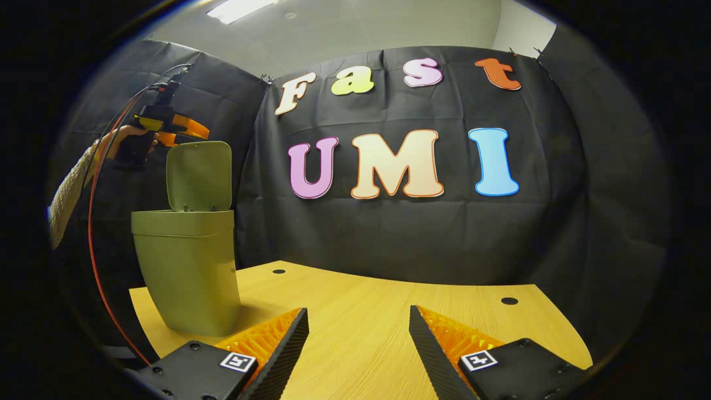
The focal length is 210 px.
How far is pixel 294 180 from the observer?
991mm

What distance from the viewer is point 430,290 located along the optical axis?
57.1 cm

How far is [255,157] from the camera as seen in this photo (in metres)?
1.144

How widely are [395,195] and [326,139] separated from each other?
432 millimetres

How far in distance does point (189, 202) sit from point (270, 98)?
1.084 m

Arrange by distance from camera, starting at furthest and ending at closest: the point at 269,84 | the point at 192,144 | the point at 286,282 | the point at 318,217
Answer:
1. the point at 269,84
2. the point at 318,217
3. the point at 286,282
4. the point at 192,144

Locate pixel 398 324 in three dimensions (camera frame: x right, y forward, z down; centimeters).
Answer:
(9.5, 37.6, 29.3)

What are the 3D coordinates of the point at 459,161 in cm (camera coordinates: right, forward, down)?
(35.5, 67.2, -16.4)

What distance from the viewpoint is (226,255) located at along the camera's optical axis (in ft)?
1.126

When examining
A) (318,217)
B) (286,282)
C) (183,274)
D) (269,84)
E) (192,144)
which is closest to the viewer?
(183,274)

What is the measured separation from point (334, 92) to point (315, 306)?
3.391 ft

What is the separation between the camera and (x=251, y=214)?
43.54 inches

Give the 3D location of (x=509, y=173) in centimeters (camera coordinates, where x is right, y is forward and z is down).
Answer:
(51.7, 58.7, -12.6)

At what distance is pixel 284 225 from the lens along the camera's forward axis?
3.284ft

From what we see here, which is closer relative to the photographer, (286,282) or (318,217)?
(286,282)

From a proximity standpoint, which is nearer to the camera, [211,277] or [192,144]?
[211,277]

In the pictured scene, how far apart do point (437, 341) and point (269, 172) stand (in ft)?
3.759

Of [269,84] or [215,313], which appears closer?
[215,313]

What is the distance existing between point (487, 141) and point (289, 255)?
1.011 meters

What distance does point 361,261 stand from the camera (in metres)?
0.792

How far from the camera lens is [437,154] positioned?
0.709m

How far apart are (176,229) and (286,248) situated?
77.5 cm

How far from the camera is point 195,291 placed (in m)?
0.253
